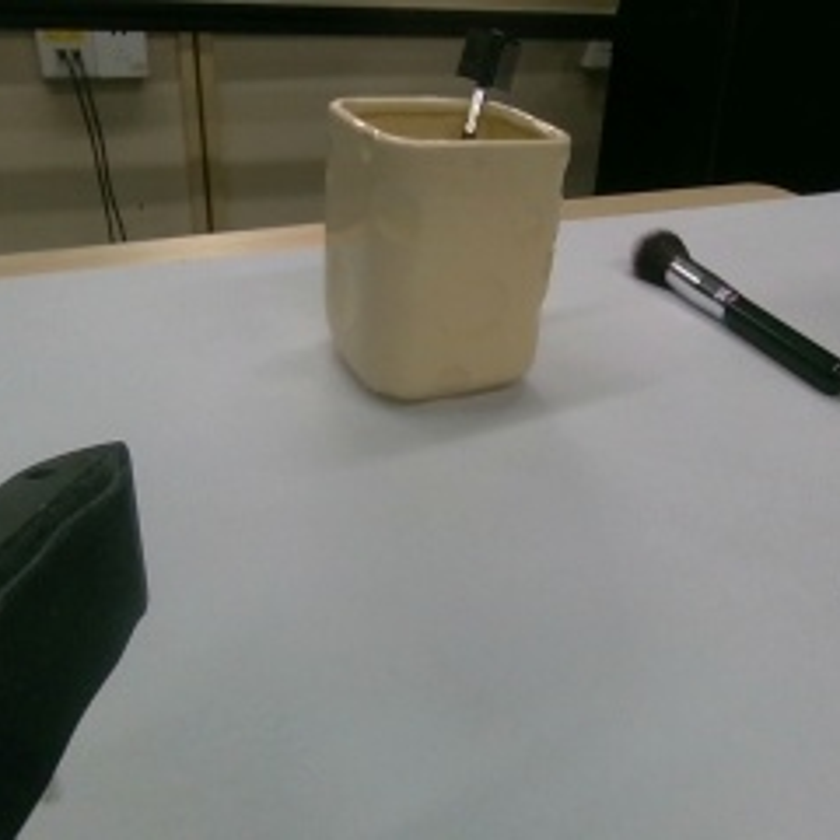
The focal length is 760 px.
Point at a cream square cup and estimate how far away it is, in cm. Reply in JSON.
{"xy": [442, 201], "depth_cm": 27.2}
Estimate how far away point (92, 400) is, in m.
0.31
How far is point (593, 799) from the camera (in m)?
0.18
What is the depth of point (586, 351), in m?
0.38
